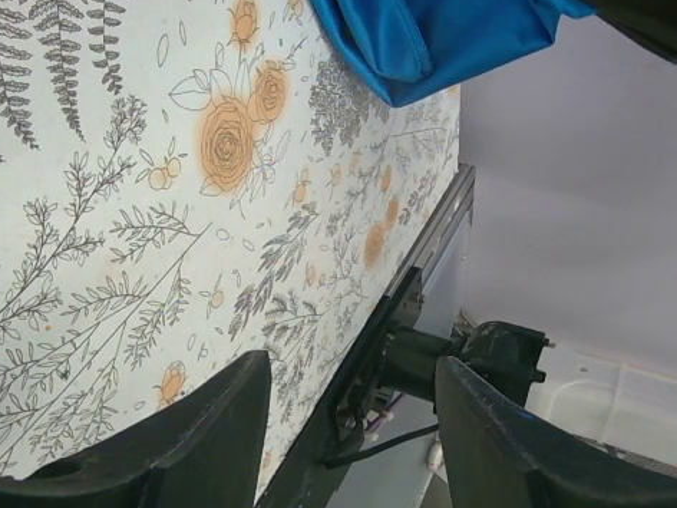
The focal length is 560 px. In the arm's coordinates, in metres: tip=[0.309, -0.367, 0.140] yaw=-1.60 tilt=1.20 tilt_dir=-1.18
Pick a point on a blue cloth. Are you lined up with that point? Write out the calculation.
Blue cloth: pixel (419, 19)
Spot straight below the gripper: (36, 284)
Gap right in the image ≈ 0.249 m
Gap up in the image ≈ 0.075 m
Image right, in the arm's axes = (cos(yaw), sin(yaw)) = (cos(-1.60), sin(-1.60)) = (-0.029, -1.000)
Image up, in the arm's axes = (-sin(yaw), cos(yaw)) = (1.000, -0.029)
Move = gap right × image right + gap up × image up = 0.249 × (-0.029, -1.000) + 0.075 × (1.000, -0.029) = (0.068, -0.251) m
New position = tip + move = (0.309, -0.367) + (0.068, -0.251) = (0.377, -0.618) m
Distance to move = √(0.068² + (-0.251)²) = 0.260 m
Lined up (within 0.02 m)? 0.260 ≥ 0.02, so no
